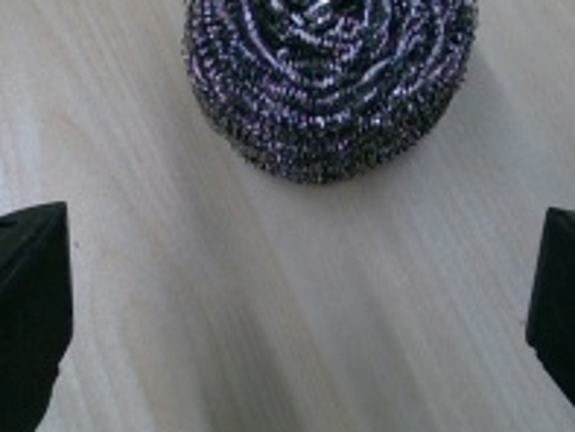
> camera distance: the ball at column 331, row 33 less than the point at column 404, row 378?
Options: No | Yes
Yes
